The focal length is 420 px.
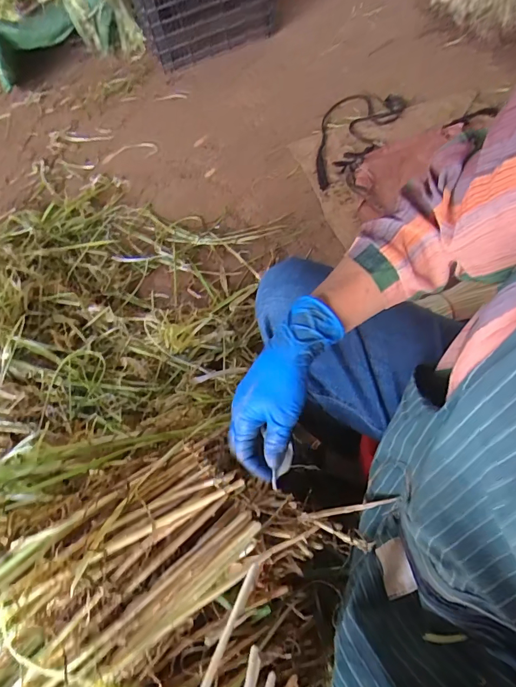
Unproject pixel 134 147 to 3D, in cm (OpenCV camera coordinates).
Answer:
(-42.1, -67.2, 142.3)

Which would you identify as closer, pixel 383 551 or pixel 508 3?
pixel 383 551

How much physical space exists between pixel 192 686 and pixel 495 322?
40.2 cm

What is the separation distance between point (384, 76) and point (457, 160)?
128.8 centimetres

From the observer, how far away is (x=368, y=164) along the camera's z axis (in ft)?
3.80

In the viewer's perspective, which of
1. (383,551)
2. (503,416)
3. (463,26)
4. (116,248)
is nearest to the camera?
(503,416)

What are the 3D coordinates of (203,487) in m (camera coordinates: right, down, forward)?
(-0.054, 0.142, 0.409)

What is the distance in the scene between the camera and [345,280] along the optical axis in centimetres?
37.4

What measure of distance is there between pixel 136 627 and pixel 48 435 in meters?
0.46

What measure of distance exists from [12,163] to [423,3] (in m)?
1.57

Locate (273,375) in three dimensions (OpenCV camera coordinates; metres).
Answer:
(0.014, 0.028, 0.362)

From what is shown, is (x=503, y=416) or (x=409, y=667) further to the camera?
(x=409, y=667)

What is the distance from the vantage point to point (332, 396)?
531 millimetres

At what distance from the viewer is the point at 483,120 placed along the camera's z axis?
3.792 feet

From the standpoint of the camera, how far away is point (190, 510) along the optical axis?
39.9cm

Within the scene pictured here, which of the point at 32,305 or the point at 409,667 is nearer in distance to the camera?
the point at 409,667

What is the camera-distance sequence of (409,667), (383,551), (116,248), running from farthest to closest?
(116,248) → (383,551) → (409,667)

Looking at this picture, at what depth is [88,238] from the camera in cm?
119.6

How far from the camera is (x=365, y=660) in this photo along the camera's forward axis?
0.37 m

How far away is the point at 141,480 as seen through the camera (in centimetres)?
43.5

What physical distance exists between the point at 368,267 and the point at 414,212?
0.198 feet

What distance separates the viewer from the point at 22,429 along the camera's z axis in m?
0.88

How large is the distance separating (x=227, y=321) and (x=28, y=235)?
2.177ft
